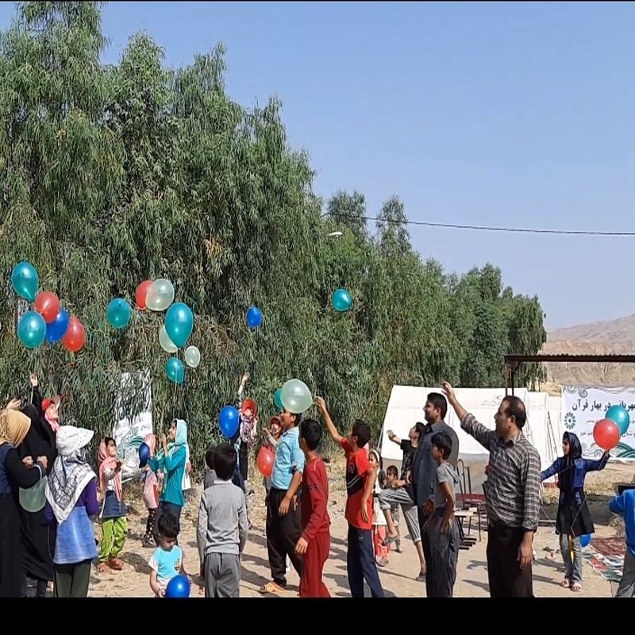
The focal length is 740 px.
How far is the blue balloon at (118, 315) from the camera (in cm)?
796.5
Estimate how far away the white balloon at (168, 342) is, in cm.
821.1
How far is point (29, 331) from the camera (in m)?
6.20
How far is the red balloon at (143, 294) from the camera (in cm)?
825.8
